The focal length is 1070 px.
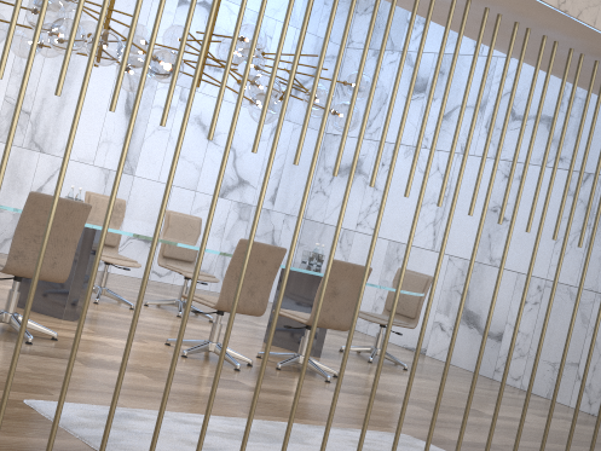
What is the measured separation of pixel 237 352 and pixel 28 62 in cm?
525

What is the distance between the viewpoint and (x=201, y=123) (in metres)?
13.8

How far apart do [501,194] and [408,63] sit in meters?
2.44

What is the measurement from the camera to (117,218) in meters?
9.79

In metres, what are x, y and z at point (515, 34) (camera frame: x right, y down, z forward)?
(1.06, -0.95, 5.40)

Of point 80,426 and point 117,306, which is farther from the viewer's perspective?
point 117,306

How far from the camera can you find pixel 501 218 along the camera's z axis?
5.57 m

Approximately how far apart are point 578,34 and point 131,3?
816cm

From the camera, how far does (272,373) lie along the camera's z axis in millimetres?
8660

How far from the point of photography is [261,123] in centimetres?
442

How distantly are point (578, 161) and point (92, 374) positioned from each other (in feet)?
24.3

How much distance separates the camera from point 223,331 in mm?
10431

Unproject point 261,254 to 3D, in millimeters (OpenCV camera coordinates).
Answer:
(-301, 222, 8312)

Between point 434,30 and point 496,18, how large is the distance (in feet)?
29.6

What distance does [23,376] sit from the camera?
19.7 ft

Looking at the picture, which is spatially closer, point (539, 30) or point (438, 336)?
point (539, 30)

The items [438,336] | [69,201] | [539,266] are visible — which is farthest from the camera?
[438,336]

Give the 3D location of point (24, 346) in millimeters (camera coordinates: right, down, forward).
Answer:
(-1793, 792, 6903)

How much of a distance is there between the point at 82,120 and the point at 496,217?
16.5 ft

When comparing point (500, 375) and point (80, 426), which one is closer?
point (80, 426)

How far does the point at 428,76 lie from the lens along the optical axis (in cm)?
1412

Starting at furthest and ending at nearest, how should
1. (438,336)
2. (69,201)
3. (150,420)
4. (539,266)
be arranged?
(438,336), (539,266), (69,201), (150,420)

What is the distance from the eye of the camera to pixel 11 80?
39.0 feet
